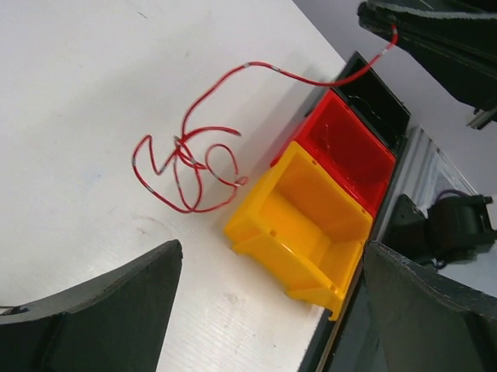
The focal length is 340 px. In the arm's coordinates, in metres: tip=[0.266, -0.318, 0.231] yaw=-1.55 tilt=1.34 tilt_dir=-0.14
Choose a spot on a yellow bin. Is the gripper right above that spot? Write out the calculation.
Yellow bin: pixel (298, 223)
Spot straight below the gripper: (147, 301)
Error right in the picture ~ 0.178 m
Error up in the picture ~ 0.114 m
Picture right, in the arm's axes = (cos(yaw), sin(yaw)) = (cos(-1.55), sin(-1.55)) = (0.021, -1.000)
Picture up, in the arm's axes = (-sin(yaw), cos(yaw)) = (1.000, 0.021)
Move = error right * picture right + error up * picture up = 0.178 * (0.021, -1.000) + 0.114 * (1.000, 0.021) = (0.118, -0.176) m
Target = tip + move = (0.266, -0.318) + (0.118, -0.176) = (0.384, -0.494) m
Distance to move = sqrt(0.118**2 + (-0.176)**2) = 0.212 m
Lined up (within 0.02 m)? 0.212 >= 0.02, so no
